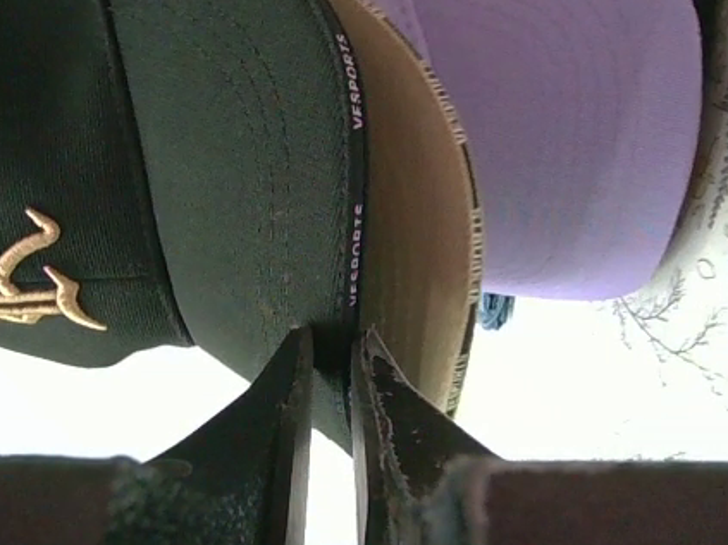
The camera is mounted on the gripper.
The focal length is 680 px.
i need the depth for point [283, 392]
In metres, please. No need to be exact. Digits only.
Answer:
0.10
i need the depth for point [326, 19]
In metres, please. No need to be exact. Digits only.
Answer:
0.14
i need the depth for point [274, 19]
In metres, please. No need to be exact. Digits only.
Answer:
0.14
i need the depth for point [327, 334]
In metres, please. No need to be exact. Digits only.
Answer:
0.14
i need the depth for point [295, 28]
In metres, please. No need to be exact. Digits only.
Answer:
0.14
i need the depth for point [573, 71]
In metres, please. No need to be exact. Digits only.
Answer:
0.19
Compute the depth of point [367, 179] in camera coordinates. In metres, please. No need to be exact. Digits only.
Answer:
0.14
